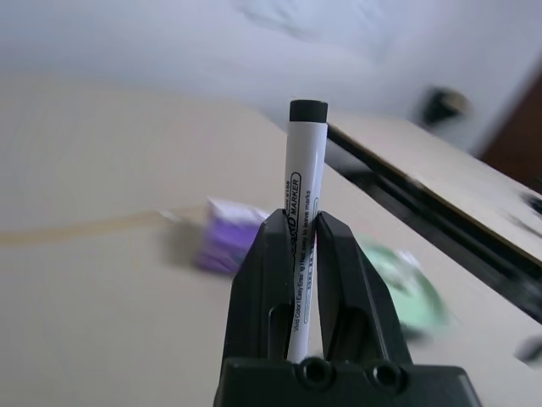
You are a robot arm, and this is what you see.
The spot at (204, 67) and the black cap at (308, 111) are 112 centimetres apart.
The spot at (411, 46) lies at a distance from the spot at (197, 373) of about 188 centimetres.
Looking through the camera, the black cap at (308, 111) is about 11 centimetres away.
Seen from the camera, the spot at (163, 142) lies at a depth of 73 centimetres.
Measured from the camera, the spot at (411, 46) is 172 centimetres away.
